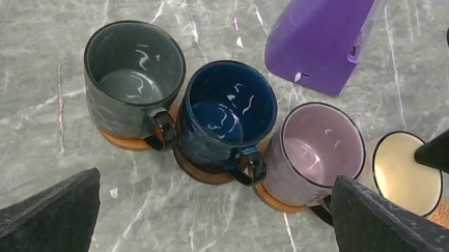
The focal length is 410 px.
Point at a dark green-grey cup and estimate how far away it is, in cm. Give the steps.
Pixel: (134, 61)
Endpoints: (125, 139), (139, 22)
Apparent span = √((139 − 125)² + (139 − 22)²) = 118 px
Actual span ≈ 11.7 cm
Depth = focal length × actual span / apparent span = 410 × 11.7 / 118 = 40.7 cm
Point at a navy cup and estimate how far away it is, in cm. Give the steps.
Pixel: (228, 105)
Endpoints: (217, 172), (237, 61)
Apparent span = √((237 − 217)² + (172 − 61)²) = 113 px
Actual span ≈ 11.8 cm
Depth = focal length × actual span / apparent span = 410 × 11.8 / 113 = 42.8 cm
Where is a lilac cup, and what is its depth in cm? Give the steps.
Pixel: (316, 147)
Endpoints: (280, 201), (345, 115)
Apparent span = √((345 − 280)² + (201 − 115)²) = 108 px
Actual span ≈ 11.2 cm
Depth = focal length × actual span / apparent span = 410 × 11.2 / 108 = 42.5 cm
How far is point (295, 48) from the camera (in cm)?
48.2
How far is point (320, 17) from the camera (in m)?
0.440
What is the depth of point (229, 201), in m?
0.439
